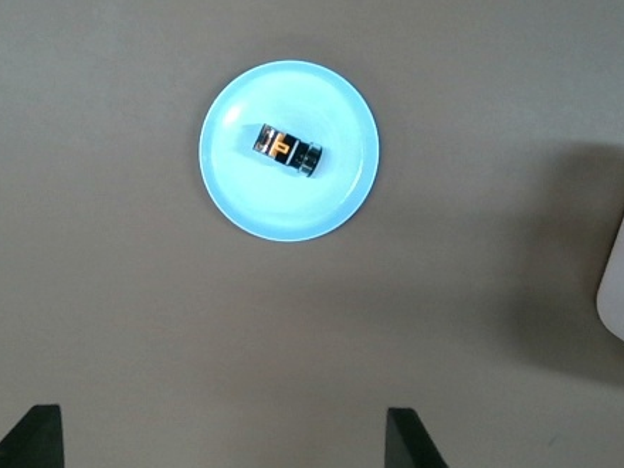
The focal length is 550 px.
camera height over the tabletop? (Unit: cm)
It's 59.2 cm up.
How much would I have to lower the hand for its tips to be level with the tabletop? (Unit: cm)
The drop is 44.0 cm.
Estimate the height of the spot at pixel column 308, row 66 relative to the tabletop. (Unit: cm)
Its height is 1.6 cm.
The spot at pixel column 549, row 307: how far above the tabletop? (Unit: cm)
It's 0.0 cm up.
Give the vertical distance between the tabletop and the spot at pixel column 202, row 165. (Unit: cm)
It's 1.7 cm up.
